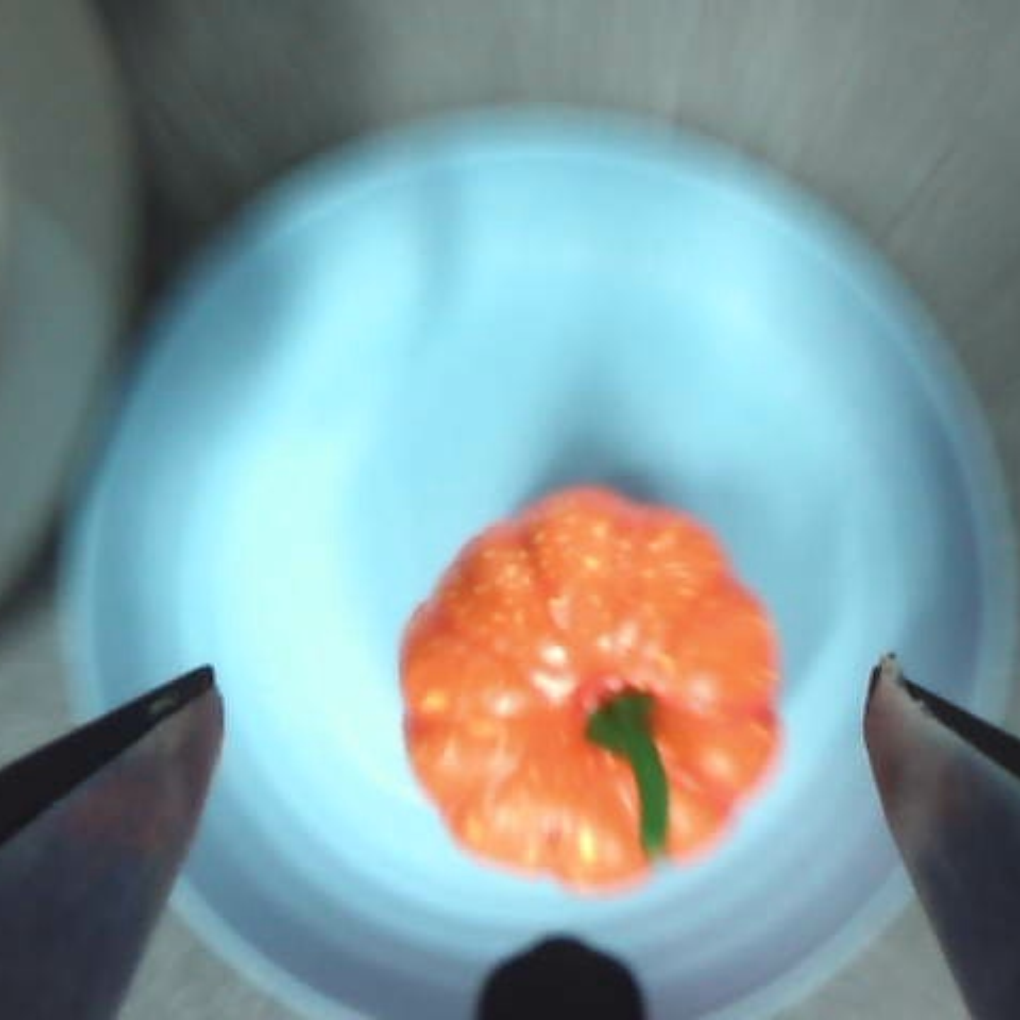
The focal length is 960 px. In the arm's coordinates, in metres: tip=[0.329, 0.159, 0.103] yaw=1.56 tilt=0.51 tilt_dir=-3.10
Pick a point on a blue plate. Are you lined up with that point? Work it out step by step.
Blue plate: at (489, 309)
Spot straight below the gripper: (549, 679)
Offset right in the picture ≈ -0.016 m
Offset up in the picture ≈ 0.088 m
Picture right, in the arm's axes = (cos(yaw), sin(yaw)) = (cos(1.56), sin(1.56)) = (0.011, 1.000)
Picture up, in the arm's axes = (-sin(yaw), cos(yaw)) = (-1.000, 0.011)
Move = offset right × picture right + offset up × picture up = -0.016 × (0.011, 1.000) + 0.088 × (-1.000, 0.011) = (-0.088, -0.015) m
Goal = tip + move = (0.329, 0.159) + (-0.088, -0.015) = (0.241, 0.144) m
Length of the move = √((-0.088)² + (-0.015)²) = 0.089 m
Lined up (within 0.02 m)? 0.089 ≥ 0.02, so no
